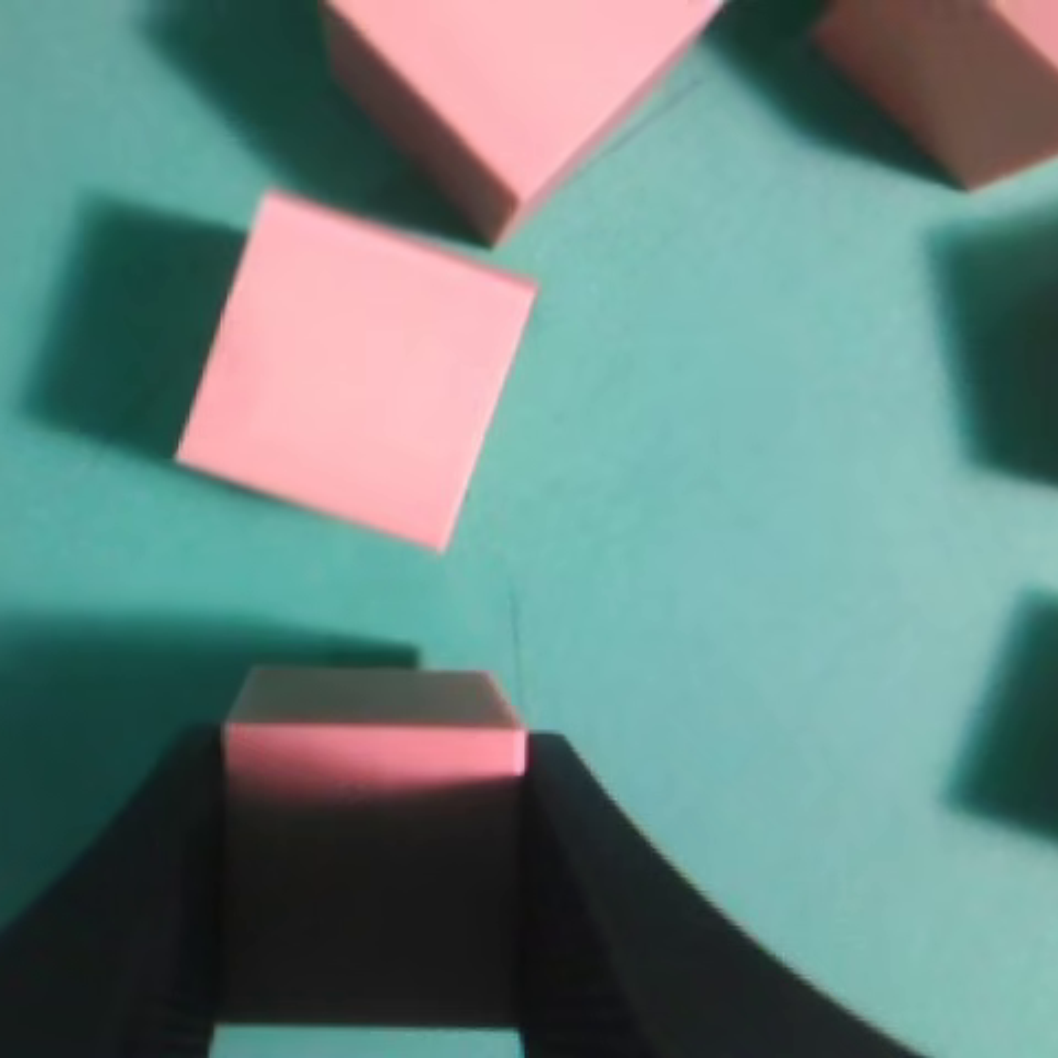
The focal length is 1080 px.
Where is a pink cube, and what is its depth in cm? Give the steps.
Pixel: (366, 342)
Edge pixels: (221, 325), (490, 418)
Span in pixels = √((490 − 221)² + (418 − 325)²) = 285 px
Physical span ≈ 3.0 cm
Depth = focal length × physical span ÷ span in pixels = 1080 × 3.0 ÷ 285 = 11.4 cm
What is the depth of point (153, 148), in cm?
14.1
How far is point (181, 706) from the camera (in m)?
0.144
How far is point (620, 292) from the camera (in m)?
0.142
